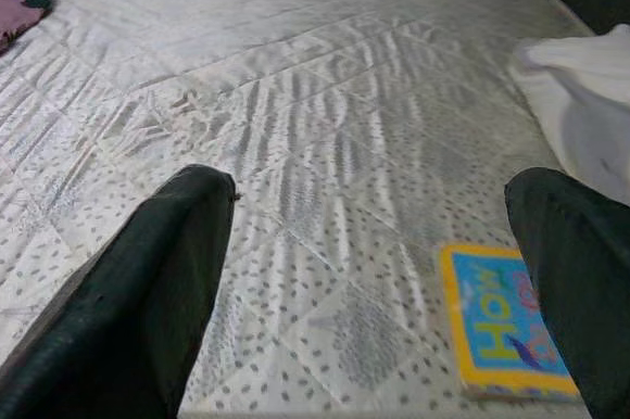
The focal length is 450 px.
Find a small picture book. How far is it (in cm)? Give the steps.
Pixel: (502, 332)
Endpoints: (458, 243), (523, 397)
Size in the image = √((523 - 458)² + (397 - 243)²) = 167 px
Physical size ≈ 17.5 cm
Depth = focal length · physical size / size in the image = 450 · 17.5 / 167 = 47.2 cm
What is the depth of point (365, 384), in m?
0.414
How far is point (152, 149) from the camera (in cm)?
63.3
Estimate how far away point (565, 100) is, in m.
0.670
